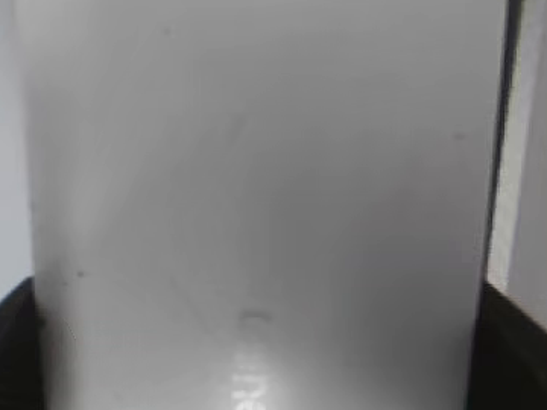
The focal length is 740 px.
[request] Would you say the point at x=254, y=135 sits under 0.071 m away from the camera? Reply YES or NO.
[reply] NO
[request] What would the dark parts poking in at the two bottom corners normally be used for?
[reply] They look like gripper fingers, which are used for grasping and holding things.
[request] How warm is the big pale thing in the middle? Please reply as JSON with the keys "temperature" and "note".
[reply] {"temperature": null, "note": "The photo can't show how warm it is, so I can't tell."}
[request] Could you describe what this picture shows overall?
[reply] A smooth, pale grey object fills most of the blurry view, with a few small dark specks and a faint bright reflection near the bottom. Dark shapes, probably the gripper's fingers, show at the lower left and right corners. A thin dark line runs down the right side beside a paler strip.
[request] Could you estimate how far point x=131, y=233 is from the camera?
[reply] 0.101 m or so.
